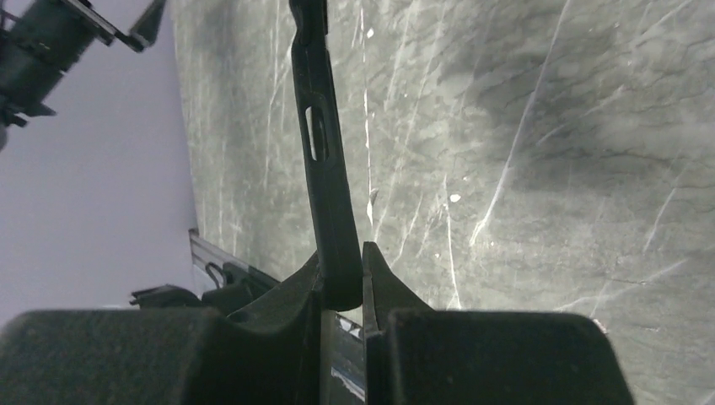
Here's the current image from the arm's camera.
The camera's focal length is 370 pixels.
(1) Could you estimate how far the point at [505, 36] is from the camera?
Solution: 8.0 in
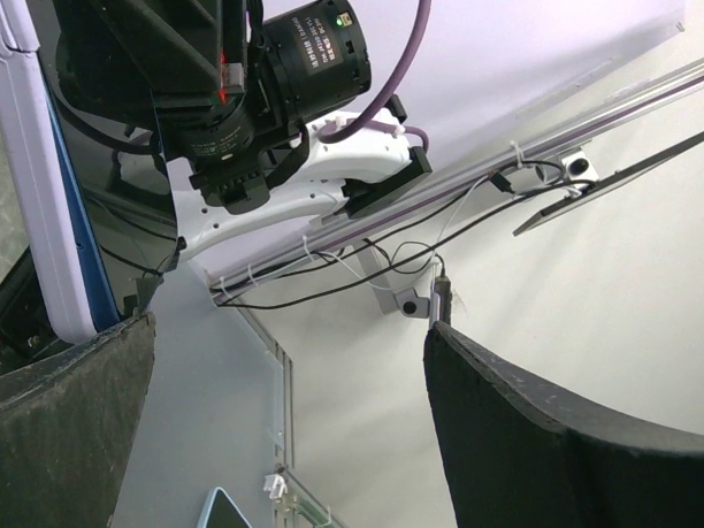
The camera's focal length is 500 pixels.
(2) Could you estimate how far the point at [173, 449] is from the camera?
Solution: 22.5 in
